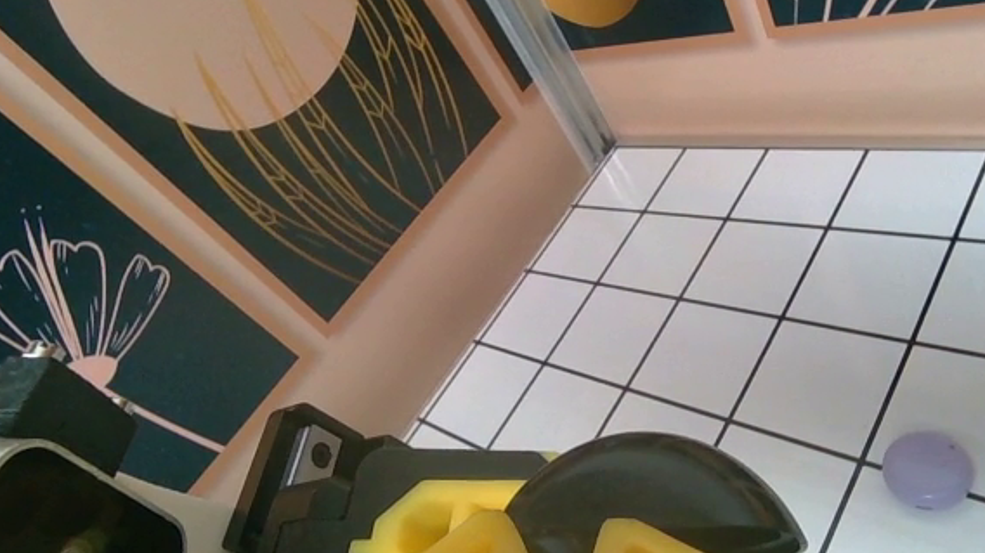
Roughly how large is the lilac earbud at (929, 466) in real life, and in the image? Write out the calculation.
Physical span ≈ 5.0 cm
Edge pixels: (925, 511), (933, 430)
Span in pixels = √((933 - 925)² + (511 - 430)²) = 81 px
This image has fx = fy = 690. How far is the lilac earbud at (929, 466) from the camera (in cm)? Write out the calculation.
Depth = focal length × physical span / span in pixels = 690 × 5.0 / 81 = 42.6 cm
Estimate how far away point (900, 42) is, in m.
0.57
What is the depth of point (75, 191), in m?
0.52
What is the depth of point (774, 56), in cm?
65.0
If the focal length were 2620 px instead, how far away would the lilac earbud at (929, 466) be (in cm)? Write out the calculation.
Depth = focal length × physical span / span in pixels = 2620 × 5.0 / 81 = 161.7 cm
